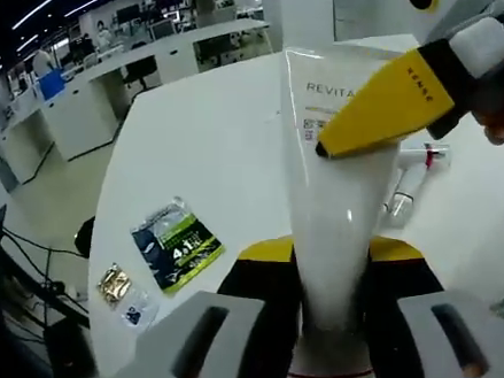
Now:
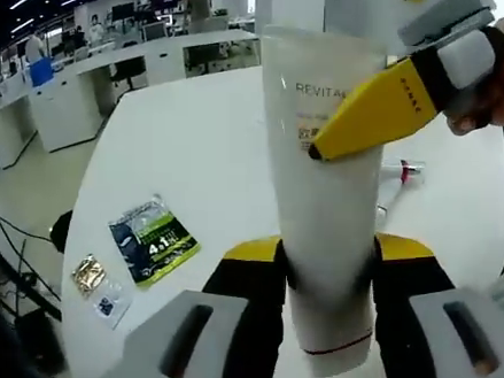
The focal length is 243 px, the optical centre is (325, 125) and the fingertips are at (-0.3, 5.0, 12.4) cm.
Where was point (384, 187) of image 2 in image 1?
[409, 174]
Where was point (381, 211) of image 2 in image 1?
[408, 200]
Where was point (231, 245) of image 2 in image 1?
[246, 245]
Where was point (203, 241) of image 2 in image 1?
[226, 242]
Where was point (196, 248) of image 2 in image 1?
[221, 250]
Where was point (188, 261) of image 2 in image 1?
[213, 263]
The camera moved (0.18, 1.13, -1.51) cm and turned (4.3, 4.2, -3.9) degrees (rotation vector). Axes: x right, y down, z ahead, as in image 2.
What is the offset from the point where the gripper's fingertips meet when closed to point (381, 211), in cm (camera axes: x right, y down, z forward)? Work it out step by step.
Same point in image 1: (408, 200)
Lens distortion: small
With the camera's turn undone = (408, 200) rotated by (-4.3, -4.2, 3.9) degrees = (385, 224)
Parallax in y = 224 - 211 = 13 px
Pixels from centre = 224 - 125 = 99 px
Depth = (focal length * move down - pixels from centre * move ahead) / parallax = (243 * 1.13 - 99 * (-1.51)) / 13 = (274.59 - (-149.49)) / 13 = 424.08 / 13 = 32.6 cm
Right of the camera ≈ 8.0 cm
Down from the camera ≈ 12.4 cm
Offset = (right, down, depth) - fingertips = (8.0, 12.4, 32.6) - (-0.3, 5.0, 12.4) = (8.3, 7.4, 20.2) cm
Is that point where the fingertips would close? no
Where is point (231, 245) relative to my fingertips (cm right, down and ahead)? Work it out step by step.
Same point in image 1: (246, 245)
Lens distortion: too large to triangulate
Depth ≈ 28.5 cm
Right of the camera ≈ -12.9 cm
Down from the camera ≈ 16.3 cm
Offset = (right, down, depth) - fingertips = (-12.9, 16.3, 28.5) - (-0.3, 5.0, 12.4) = (-12.6, 11.3, 16.1) cm
Is that point where the fingertips would close? no
